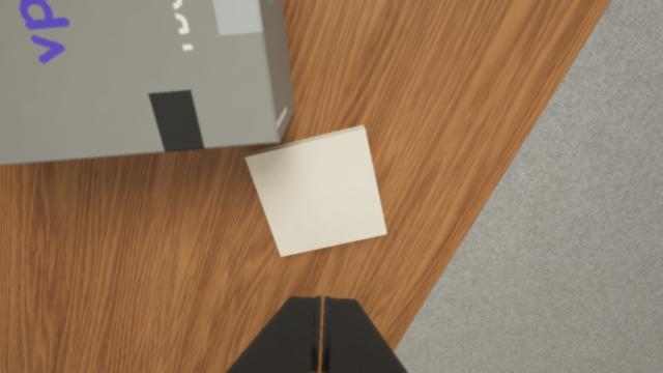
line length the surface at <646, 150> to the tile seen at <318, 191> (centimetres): 107.4
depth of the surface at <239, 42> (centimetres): 10.9
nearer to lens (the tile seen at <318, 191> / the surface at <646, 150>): tile seen at <318, 191>
